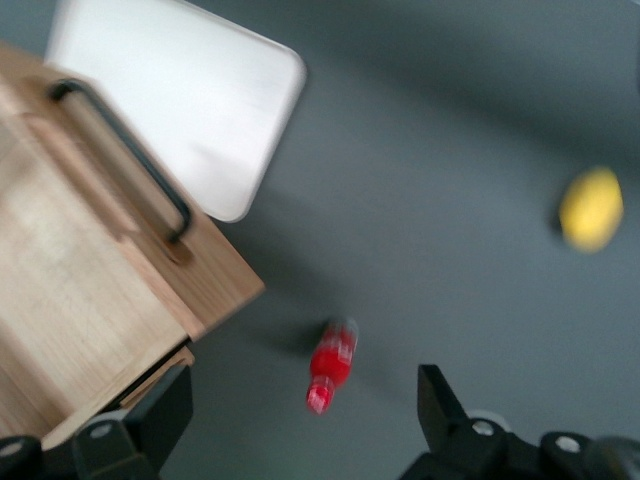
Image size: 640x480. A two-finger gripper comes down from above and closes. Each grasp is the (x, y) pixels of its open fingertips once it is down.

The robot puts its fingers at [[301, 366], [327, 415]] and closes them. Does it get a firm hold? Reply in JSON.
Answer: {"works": true}

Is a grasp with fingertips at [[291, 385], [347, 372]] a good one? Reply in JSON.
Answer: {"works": true}

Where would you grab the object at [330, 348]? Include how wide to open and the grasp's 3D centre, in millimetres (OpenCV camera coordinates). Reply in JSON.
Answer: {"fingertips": [[301, 400], [347, 382]], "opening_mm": 61, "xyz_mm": [0, 179, 454]}

